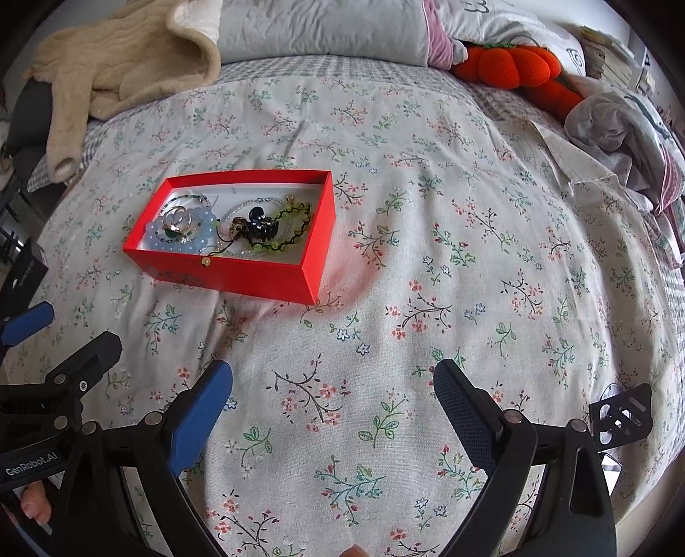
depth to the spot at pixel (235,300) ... 21.3 cm
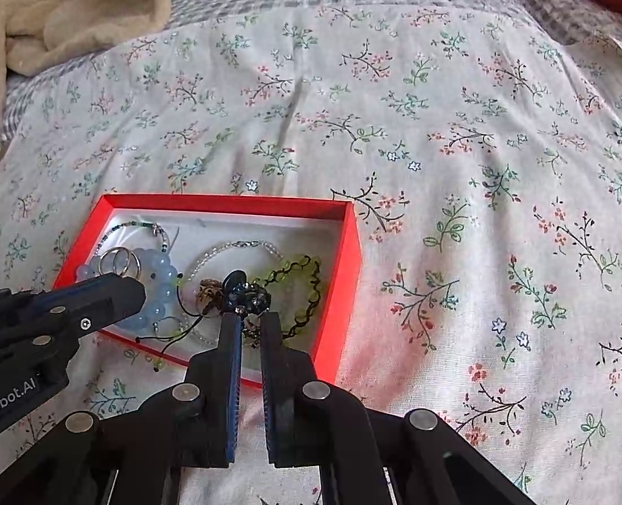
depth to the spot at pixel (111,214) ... 22.4 cm
